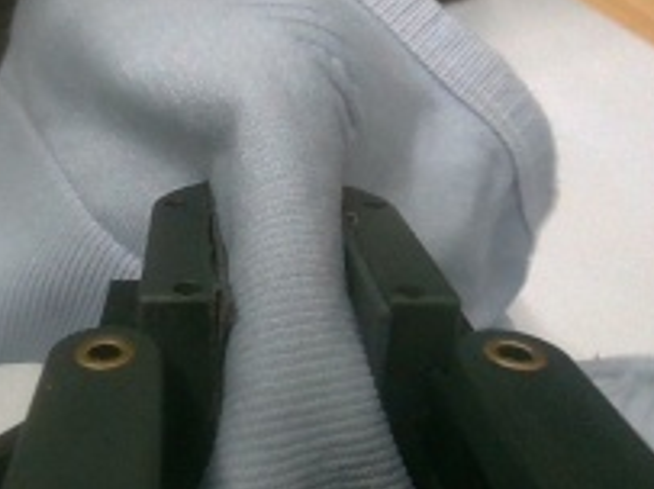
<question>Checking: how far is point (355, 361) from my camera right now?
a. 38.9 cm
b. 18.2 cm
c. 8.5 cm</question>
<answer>c</answer>
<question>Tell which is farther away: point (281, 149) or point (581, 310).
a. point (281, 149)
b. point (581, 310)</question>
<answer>b</answer>
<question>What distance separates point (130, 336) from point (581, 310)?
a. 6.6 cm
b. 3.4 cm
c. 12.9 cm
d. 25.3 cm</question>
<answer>d</answer>
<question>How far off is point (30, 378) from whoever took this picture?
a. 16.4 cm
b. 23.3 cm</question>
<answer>b</answer>
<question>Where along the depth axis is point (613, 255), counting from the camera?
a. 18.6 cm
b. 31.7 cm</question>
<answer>b</answer>
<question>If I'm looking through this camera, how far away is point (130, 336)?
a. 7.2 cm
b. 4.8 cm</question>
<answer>a</answer>
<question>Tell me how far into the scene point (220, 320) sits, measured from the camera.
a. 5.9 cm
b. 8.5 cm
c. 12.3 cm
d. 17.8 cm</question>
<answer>b</answer>
